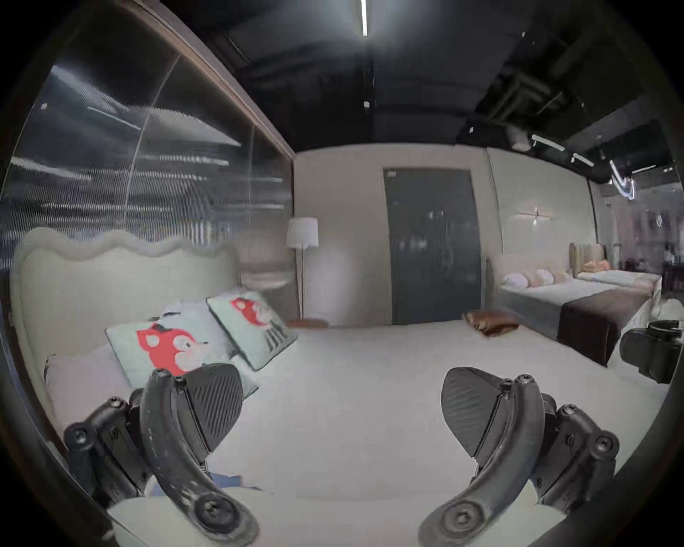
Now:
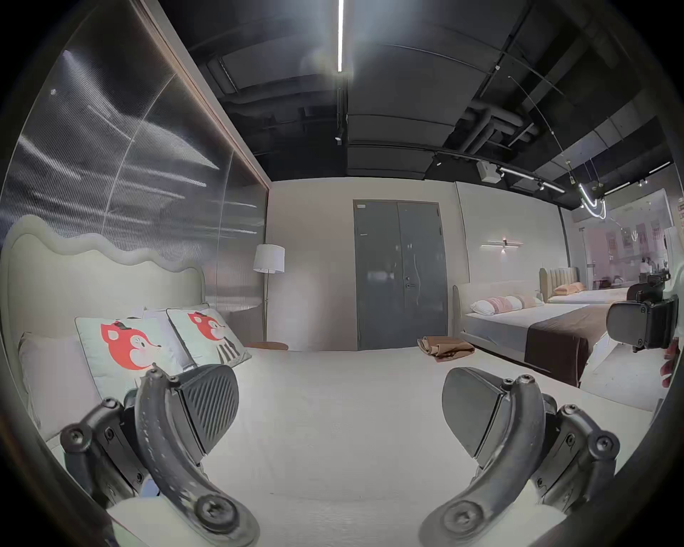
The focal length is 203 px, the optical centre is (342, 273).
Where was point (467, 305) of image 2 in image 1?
[501, 278]
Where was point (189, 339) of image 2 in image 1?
[235, 329]
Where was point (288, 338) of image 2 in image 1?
[325, 312]
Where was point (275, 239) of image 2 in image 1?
[304, 212]
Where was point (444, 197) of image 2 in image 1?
[475, 163]
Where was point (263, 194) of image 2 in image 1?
[288, 167]
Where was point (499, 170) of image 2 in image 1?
[530, 138]
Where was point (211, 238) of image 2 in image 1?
[240, 217]
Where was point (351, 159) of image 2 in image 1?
[378, 124]
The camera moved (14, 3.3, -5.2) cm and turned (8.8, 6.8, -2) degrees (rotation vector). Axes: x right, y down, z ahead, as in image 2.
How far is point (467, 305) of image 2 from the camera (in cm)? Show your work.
In image 1: (501, 278)
Lens distortion: too large to triangulate
Depth by eye ~ 263.0 cm
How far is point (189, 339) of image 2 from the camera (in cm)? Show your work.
In image 1: (235, 329)
Lens distortion: too large to triangulate
Depth by eye ~ 76.3 cm
